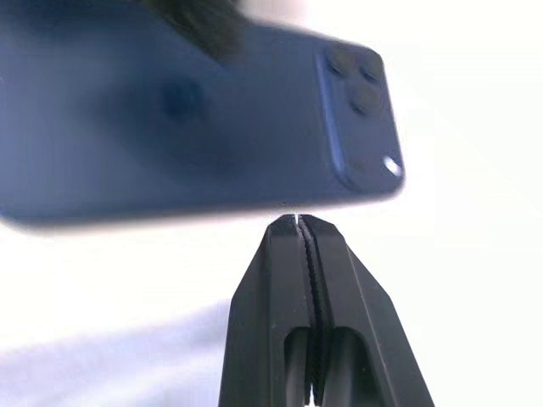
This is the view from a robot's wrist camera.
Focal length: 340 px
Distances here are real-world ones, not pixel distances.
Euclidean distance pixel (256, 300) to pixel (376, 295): 2.4 cm.
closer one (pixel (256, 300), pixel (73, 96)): Pixel (256, 300).
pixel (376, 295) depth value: 6.6 cm.
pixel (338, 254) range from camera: 7.3 cm.
